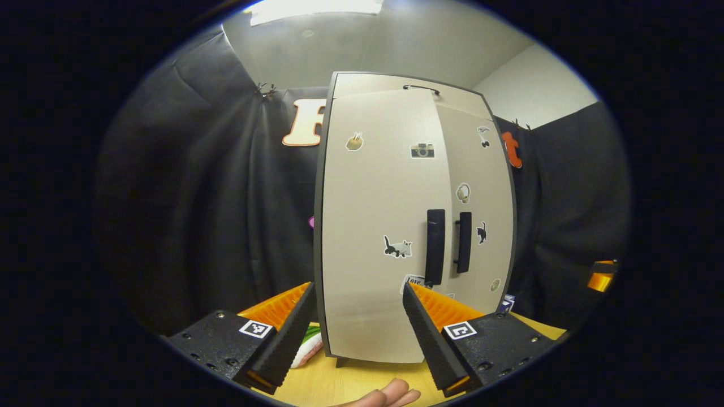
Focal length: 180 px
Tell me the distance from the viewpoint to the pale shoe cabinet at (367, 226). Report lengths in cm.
Around 34.1 cm.
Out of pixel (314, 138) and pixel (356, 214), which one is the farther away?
Pixel (314, 138).
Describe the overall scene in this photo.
A pale cabinet with dark edges and several stickers on its doors stands on a light wooden-looking surface, with dark curtains hanging behind it. Two gripper jaws with orange parts and square printed markers reach in from the bottom, and part of a person's hand shows between them. A few colourful letters are visible near the curtains.
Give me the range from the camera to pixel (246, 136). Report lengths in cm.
Around 61.5 cm.
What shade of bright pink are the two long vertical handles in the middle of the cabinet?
They're black, not pink.
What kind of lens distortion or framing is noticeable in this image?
Fisheye distortion with black, rounded borders
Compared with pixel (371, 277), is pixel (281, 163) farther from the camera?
Yep.
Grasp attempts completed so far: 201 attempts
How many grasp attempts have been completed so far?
So far, 201 grasp attempts have been completed.
